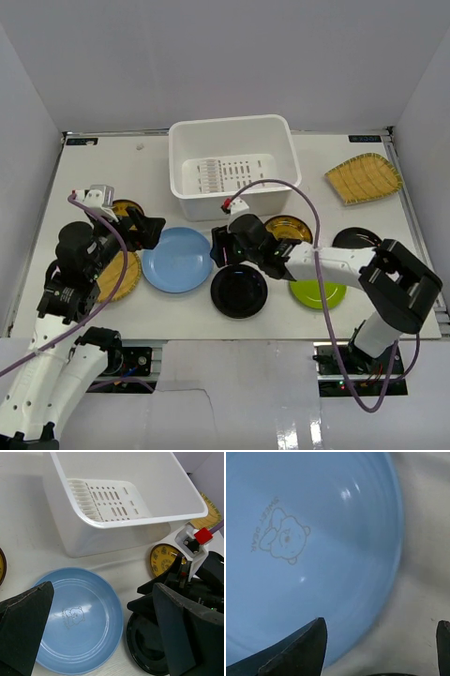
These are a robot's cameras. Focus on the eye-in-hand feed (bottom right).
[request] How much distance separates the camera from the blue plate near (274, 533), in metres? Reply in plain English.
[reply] Around 0.246 meters.
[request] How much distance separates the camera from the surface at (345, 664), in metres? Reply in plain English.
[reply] Around 0.211 meters.
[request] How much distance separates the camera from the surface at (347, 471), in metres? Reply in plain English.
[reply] Around 0.224 meters.
